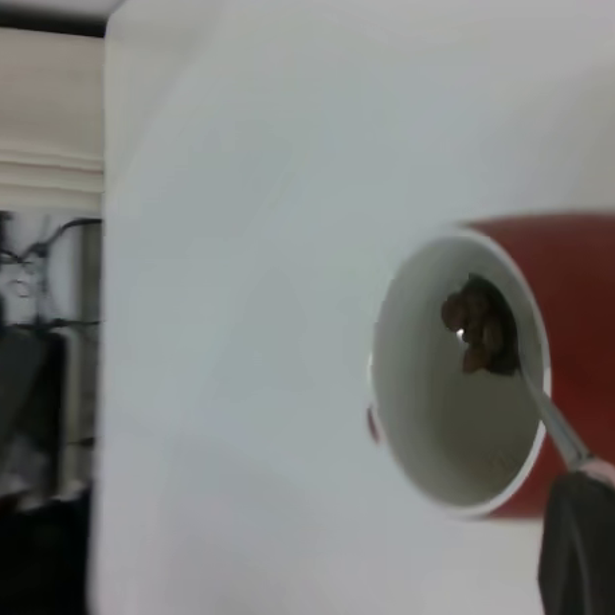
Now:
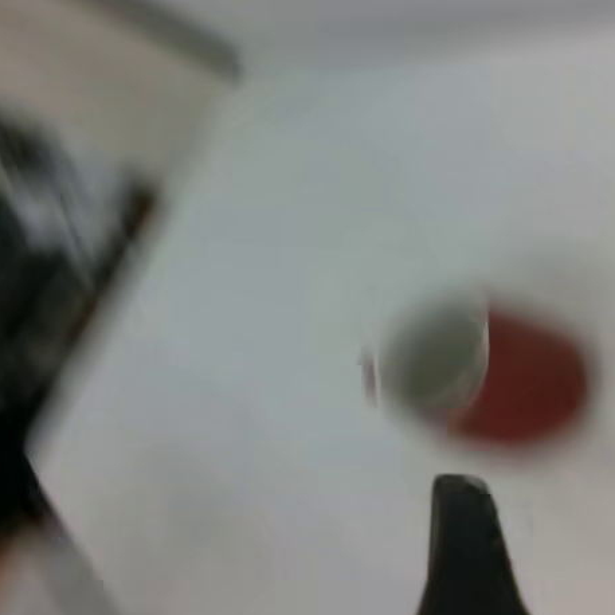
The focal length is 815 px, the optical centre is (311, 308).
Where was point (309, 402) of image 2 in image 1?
[368, 501]
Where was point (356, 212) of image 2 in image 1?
[333, 218]
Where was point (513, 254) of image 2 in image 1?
[565, 193]
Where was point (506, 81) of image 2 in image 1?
out of view
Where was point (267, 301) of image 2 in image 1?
[274, 373]
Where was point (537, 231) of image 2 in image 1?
[588, 143]
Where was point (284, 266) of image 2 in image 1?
[277, 320]
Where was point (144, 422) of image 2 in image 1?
[199, 567]
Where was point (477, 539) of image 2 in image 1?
on the gripper
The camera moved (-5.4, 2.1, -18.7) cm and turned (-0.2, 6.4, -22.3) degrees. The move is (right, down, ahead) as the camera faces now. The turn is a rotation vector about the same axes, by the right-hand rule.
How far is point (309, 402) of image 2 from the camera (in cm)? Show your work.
Match in image 1: (368, 501)
Lens distortion: small
Corrected for the turn = (368, 501) rotated by (0.2, -6.4, 22.3) degrees = (202, 488)
Shift in x = 202 - 309 = -107 px
Pixels from centre = 202 - 311 = -109 px
Depth = (focal length · move right - pixels from centre · move ahead) / shift = (815 · (-5.4) - (-109) · (-18.7)) / (-107) = (-4401 - 2038.3) / (-107) = -6439.3 / (-107) = 60.2 cm
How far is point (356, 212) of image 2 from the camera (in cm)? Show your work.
Match in image 1: (333, 218)
Lens distortion: small
Corrected for the turn = (333, 218) rotated by (0.2, -6.4, 22.3) degrees = (277, 213)
Shift in x = 277 - 356 = -79 px
Pixels from centre = 277 - 311 = -34 px
Depth = (focal length · move right - pixels from centre · move ahead) / shift = (815 · (-5.4) - (-34) · (-18.7)) / (-79) = (-4401 - 635.8) / (-79) = -5036.8 / (-79) = 63.8 cm
